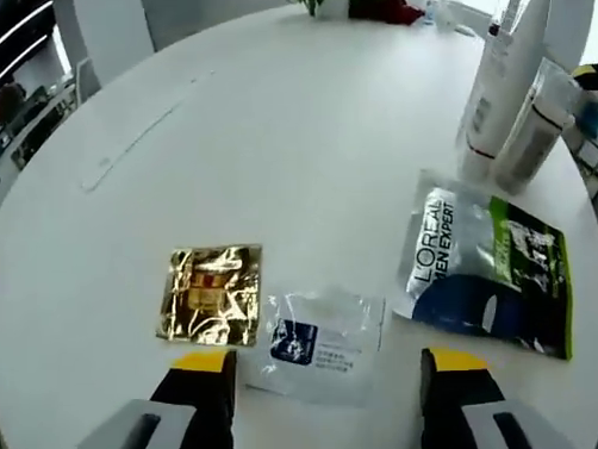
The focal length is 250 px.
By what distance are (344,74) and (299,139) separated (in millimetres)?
173

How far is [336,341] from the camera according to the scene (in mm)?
121

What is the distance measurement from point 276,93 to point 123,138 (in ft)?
0.731

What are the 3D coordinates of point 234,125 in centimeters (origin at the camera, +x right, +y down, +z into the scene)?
(-6.9, -10.3, 24.5)

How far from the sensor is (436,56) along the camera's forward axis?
0.392 m

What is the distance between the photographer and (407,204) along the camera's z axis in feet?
0.546

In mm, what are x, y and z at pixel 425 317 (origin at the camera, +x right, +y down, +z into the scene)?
(68, 50, 118)

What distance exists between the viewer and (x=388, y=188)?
6.96 inches

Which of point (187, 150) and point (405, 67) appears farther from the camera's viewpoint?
point (405, 67)

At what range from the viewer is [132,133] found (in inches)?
10.96

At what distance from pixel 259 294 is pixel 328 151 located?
0.424 feet

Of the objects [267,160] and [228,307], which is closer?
[228,307]

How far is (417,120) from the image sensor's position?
0.230 metres

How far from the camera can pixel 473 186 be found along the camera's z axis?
6.68 inches

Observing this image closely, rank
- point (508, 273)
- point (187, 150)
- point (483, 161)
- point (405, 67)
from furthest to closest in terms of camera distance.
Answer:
point (405, 67), point (187, 150), point (483, 161), point (508, 273)

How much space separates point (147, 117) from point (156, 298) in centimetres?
29.3

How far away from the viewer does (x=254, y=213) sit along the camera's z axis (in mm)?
174

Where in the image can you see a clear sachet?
(316,344)
